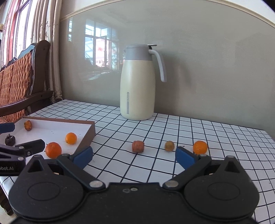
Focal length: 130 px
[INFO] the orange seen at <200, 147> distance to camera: 0.278 m
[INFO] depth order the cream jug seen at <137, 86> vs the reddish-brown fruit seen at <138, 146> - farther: The cream jug
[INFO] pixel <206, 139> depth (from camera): 0.352 m
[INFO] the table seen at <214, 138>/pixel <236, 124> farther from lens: Pixel <236, 124>
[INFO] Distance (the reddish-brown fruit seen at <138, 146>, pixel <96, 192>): 0.246 m
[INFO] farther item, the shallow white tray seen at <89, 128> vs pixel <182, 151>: The shallow white tray seen at <89, 128>
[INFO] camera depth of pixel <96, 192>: 0.051 m
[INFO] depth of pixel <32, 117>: 0.360 m
